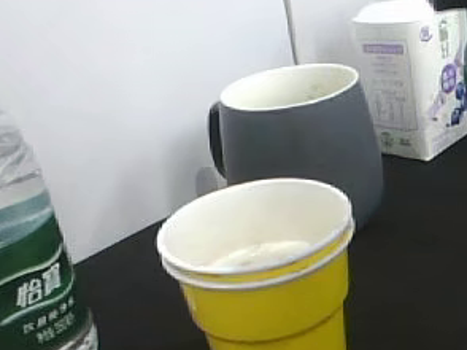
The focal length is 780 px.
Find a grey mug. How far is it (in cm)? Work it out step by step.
Pixel: (289, 121)
Opposite edges: (220, 101), (379, 155)
Apparent size = sqrt((379 - 220)^2 + (155 - 101)^2) = 168 px
Real size: about 9.5 cm
Distance = focal length * real size / apparent size = 780 * 9.5 / 168 = 44.1 cm
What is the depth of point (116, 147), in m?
0.48
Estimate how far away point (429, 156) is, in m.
0.53
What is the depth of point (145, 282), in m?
0.43
